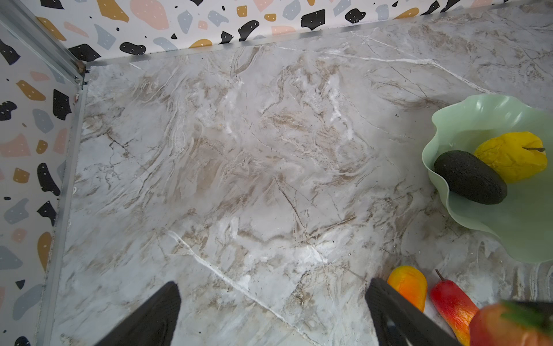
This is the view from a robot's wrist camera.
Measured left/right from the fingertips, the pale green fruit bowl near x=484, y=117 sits 0.33 metres to the right.
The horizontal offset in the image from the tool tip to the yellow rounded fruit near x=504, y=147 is 0.32 metres to the right.
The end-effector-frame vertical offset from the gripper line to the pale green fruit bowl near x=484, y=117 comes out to 0.03 metres up.
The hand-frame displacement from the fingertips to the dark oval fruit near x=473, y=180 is 0.28 metres to the right, 0.04 metres down and 0.18 metres forward.
